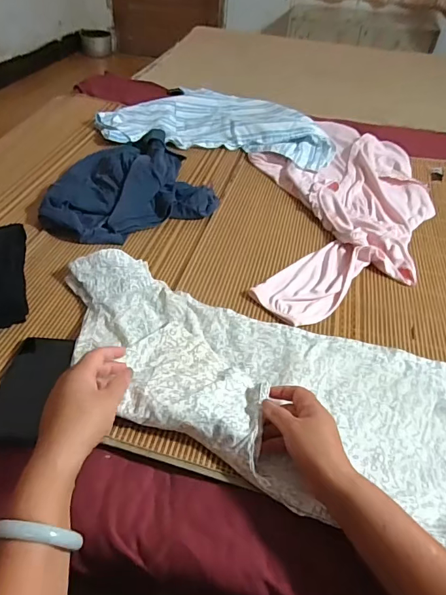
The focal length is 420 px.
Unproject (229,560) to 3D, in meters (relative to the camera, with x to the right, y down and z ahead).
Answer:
(0.007, 0.264, 0.410)

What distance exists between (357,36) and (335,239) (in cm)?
217.7

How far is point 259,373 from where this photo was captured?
1.887 feet

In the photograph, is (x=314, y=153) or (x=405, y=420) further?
(x=314, y=153)

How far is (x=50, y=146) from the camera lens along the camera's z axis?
969mm

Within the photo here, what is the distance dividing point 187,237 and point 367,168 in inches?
20.87

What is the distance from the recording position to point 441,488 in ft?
1.56

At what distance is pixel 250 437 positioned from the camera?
0.46 metres

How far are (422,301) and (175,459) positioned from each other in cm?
51.7

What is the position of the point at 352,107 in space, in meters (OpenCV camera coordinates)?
(0.484, -0.713, 1.617)

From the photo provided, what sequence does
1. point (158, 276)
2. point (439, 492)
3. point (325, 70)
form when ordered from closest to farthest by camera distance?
point (439, 492), point (158, 276), point (325, 70)

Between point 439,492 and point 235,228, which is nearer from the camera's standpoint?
point 439,492

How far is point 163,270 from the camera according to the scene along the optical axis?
2.381 ft

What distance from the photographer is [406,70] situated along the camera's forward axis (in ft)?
5.79

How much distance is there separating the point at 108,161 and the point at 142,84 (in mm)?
633

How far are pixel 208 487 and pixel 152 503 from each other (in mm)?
66

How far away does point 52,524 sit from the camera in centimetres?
33.1

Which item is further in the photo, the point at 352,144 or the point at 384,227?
the point at 352,144

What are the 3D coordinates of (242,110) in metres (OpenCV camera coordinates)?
(0.054, -0.519, 1.186)

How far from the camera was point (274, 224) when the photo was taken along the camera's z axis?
0.88 meters

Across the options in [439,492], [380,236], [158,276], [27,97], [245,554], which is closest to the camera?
[245,554]

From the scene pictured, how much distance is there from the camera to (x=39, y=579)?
309 millimetres

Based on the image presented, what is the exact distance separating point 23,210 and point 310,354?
0.61 metres
